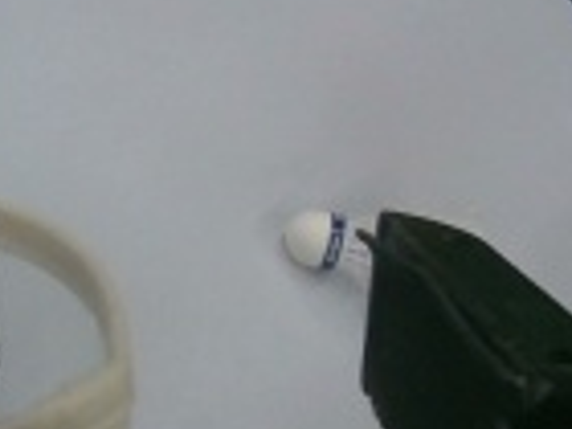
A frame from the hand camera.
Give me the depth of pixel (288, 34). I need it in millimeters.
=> Approx. 478 mm.
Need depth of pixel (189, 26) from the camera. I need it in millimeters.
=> Approx. 446 mm.
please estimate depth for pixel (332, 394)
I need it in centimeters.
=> Approx. 39.1 cm.
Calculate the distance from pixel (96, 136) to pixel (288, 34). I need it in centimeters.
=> Approx. 13.7 cm.
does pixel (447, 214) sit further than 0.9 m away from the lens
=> No.
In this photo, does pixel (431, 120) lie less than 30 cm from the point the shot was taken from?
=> No.
